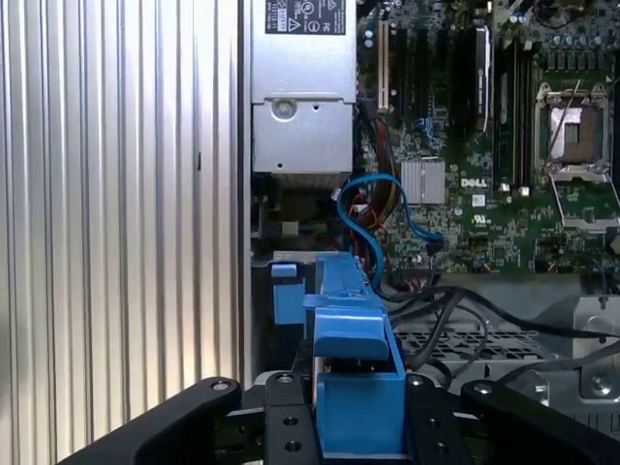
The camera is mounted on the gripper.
Along the viewing direction, how far away is the point at (262, 179)? In cm, please. 27.0
Between the point at (107, 60) and the point at (600, 372), which is further from where the shot was taken? point at (107, 60)
I need to know: is the point at (588, 67) over 22 centimetres from the camera? (yes/no) Yes
what depth is the point at (100, 351) at
In cm, please. 40.1
Depth-wise, which is further back, the point at (69, 248) or the point at (402, 428)? point at (69, 248)
How far is the point at (69, 248) to the point at (588, 67)? In cm, please. 56.6
Estimate the real-world distance between the point at (100, 351) and the point at (402, 428). In cm, please. 39.2
